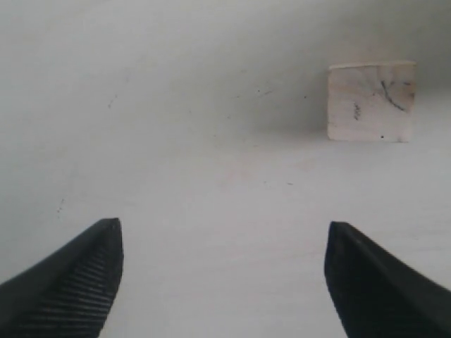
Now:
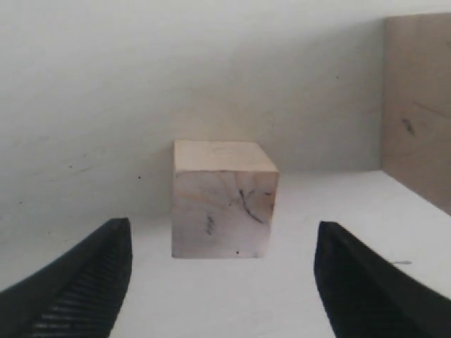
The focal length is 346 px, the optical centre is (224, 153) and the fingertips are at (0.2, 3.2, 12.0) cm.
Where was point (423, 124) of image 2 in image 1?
out of view
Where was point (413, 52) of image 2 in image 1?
out of view
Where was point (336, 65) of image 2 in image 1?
out of view
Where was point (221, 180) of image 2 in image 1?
[365, 74]
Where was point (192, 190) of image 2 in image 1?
[341, 83]
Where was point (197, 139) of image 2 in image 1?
[351, 62]
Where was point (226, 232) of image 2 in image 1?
[371, 118]
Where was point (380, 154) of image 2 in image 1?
out of view
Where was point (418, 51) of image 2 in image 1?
out of view
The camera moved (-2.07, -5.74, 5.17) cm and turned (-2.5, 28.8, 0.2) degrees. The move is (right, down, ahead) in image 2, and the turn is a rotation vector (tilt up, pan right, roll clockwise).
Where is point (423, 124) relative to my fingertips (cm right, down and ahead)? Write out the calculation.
In image 1: out of view, so can't triangulate
Estimated depth ≈ 14.7 cm
Right of the camera ≈ 8.3 cm
Down from the camera ≈ -1.2 cm
From the fingertips = (right, down, depth) - fingertips = (8.3, -1.2, 14.7) - (0.2, 3.2, 12.0) = (8.1, -4.4, 2.7) cm
Would closing now pinch that exact spot? no
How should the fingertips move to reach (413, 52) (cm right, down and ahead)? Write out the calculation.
In image 1: out of view, so can't triangulate
Estimated depth ≈ 14.5 cm
Right of the camera = (x - centre x) · depth / focal length = (413 - 224) · 14.5 / 346 = 7.9 cm
Down from the camera = (y - centre y) · depth / focal length = (52 - 153) · 14.5 / 346 = -4.2 cm
From the fingertips = (right, down, depth) - fingertips = (7.9, -4.2, 14.5) - (0.2, 3.2, 12.0) = (7.7, -7.4, 2.5) cm
Would closing now pinch that exact spot? no
